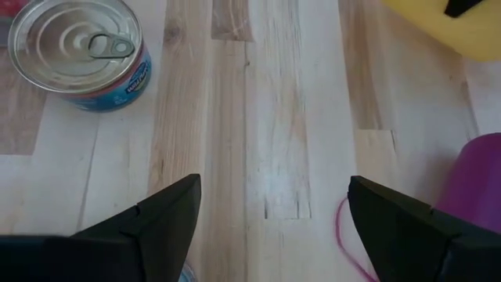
how about the tin can at pixel (79, 50), up or down from the gripper axis in the gripper cam?
up
How far must the arm move sideways so the gripper is aligned with the tin can at pixel (79, 50) (metres)?
left 0.133 m
Where along the depth axis is the tin can at pixel (79, 50), counting from the camera (metres)?
0.180 m
